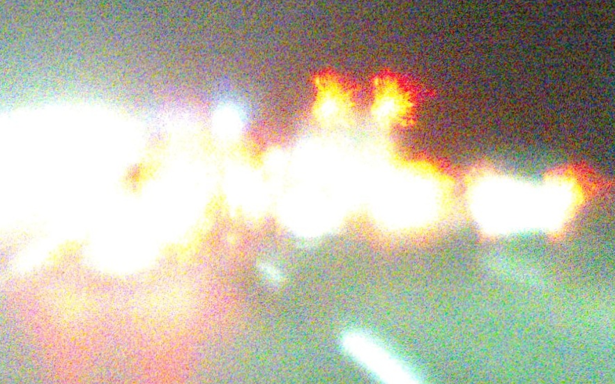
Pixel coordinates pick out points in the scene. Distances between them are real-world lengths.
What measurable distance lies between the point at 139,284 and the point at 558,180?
1895 cm

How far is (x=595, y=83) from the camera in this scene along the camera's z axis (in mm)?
66353

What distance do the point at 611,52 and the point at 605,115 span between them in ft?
5.65

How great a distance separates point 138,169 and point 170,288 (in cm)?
152

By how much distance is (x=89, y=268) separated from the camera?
29520 mm

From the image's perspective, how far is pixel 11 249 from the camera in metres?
29.4

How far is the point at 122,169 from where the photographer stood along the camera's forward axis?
29419 millimetres

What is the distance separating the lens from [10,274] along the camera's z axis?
29.4m

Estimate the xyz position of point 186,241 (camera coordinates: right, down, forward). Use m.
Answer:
(-1.49, 0.61, 29.56)

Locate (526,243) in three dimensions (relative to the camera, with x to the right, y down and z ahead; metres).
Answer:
(4.27, 1.00, 46.96)

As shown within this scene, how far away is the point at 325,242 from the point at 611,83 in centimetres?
1550

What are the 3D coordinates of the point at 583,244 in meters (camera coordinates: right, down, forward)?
(5.41, 1.02, 47.07)

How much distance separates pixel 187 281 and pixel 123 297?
82 centimetres

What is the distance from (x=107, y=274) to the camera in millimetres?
29428

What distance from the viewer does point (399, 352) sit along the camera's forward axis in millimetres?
20145

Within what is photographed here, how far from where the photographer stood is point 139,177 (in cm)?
2945

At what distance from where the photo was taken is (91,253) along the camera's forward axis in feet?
96.8
